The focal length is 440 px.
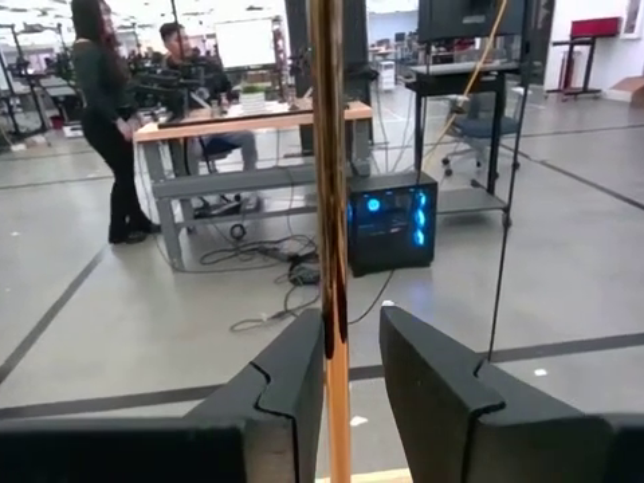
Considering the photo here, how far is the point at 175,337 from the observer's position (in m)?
1.967

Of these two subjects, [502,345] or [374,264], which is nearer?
[502,345]

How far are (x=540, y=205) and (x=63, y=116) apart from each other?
5324 mm

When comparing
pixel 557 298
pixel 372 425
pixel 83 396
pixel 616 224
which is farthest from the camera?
pixel 616 224

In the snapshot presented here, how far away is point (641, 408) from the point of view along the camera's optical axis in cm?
142.6

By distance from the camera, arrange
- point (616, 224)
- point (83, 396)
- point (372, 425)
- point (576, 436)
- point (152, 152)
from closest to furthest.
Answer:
point (576, 436)
point (372, 425)
point (83, 396)
point (152, 152)
point (616, 224)

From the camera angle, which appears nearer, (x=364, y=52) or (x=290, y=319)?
(x=290, y=319)

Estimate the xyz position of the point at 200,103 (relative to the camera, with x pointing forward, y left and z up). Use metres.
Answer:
(2.547, 0.718, 0.812)

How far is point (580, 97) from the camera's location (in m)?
5.756

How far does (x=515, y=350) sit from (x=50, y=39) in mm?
5733

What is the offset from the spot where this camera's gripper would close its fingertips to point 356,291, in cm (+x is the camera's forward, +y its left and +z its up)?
(208.5, -16.4, -23.3)

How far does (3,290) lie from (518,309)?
280.6cm

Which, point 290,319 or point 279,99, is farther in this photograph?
point 279,99

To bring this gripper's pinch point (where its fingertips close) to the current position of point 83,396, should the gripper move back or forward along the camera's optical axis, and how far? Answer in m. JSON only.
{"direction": "forward", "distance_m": 1.537}

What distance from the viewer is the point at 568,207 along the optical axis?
9.657 ft

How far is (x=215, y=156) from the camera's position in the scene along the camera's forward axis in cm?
277.5

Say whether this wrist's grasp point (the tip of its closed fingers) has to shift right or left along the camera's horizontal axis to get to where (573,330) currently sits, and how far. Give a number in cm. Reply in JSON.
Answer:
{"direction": "right", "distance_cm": 102.8}

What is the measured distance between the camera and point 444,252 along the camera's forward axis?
8.179ft

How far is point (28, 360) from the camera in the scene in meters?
1.876

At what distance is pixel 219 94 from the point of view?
258.0cm

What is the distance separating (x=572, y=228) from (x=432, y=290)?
1.131 metres

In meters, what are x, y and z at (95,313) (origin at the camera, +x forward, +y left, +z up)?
(2.189, 1.166, -0.371)

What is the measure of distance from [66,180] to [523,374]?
179.65 inches

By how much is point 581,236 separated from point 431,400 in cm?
287.4

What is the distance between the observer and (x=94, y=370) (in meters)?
1.784

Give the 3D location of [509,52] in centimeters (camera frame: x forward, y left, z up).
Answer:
(238.8, -101.5, 102.3)

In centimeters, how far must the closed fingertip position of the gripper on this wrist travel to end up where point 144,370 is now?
188.7
